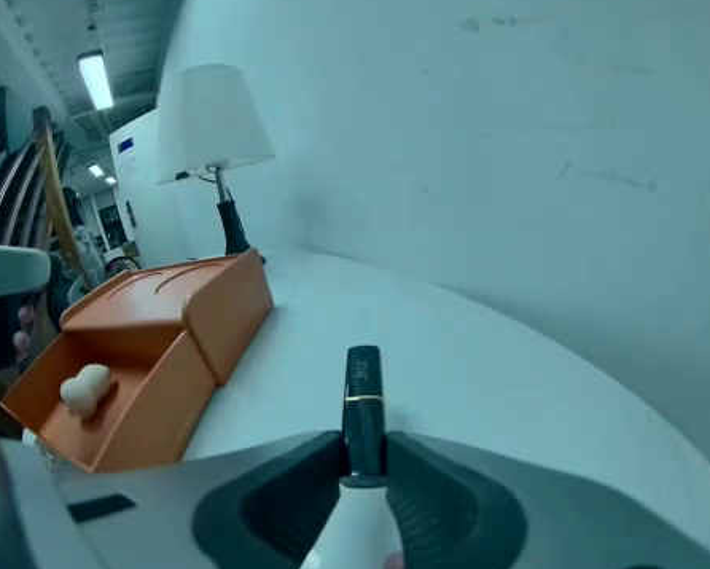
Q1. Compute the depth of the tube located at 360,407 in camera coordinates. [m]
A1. It's roughly 0.11 meters from the lens.

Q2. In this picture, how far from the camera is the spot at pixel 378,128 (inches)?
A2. Its depth is about 12 inches.

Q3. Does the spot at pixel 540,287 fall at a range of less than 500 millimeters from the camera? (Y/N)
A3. Y

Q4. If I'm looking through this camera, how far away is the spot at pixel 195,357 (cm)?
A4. Approximately 16 centimeters.

